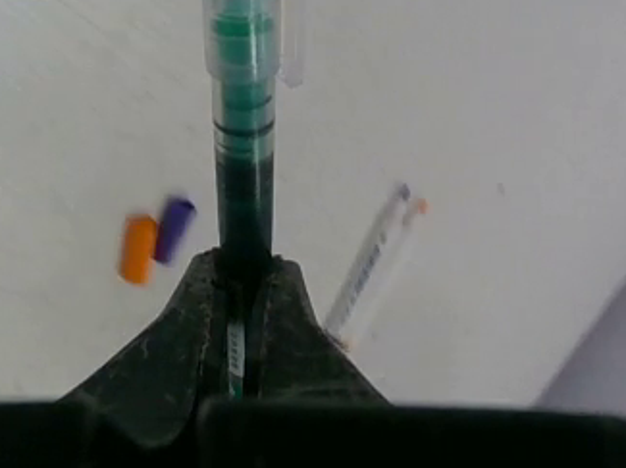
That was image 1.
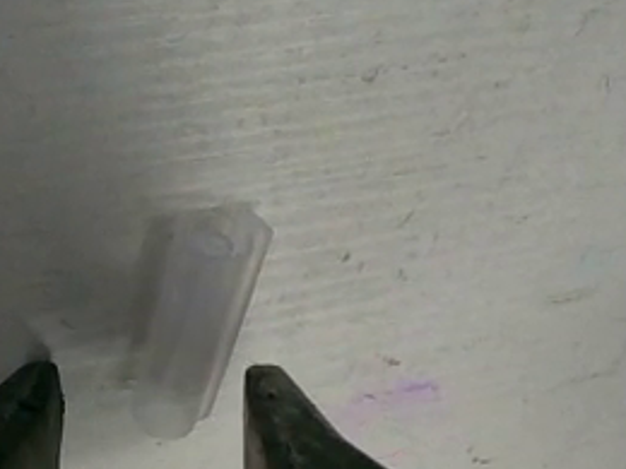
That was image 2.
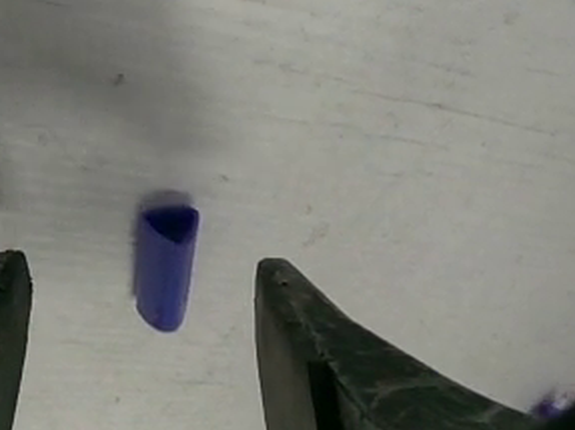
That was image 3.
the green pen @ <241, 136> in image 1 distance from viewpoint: 129mm
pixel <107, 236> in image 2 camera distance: 131mm
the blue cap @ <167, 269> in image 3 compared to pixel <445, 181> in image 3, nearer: the blue cap @ <167, 269> in image 3
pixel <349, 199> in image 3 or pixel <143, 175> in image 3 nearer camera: pixel <143, 175> in image 3
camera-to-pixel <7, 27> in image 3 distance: 128mm
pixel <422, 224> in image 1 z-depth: 490mm
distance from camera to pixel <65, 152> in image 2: 118mm
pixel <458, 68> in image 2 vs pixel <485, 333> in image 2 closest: pixel <458, 68> in image 2
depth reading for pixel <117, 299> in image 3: 185mm
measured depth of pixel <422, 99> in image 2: 139mm
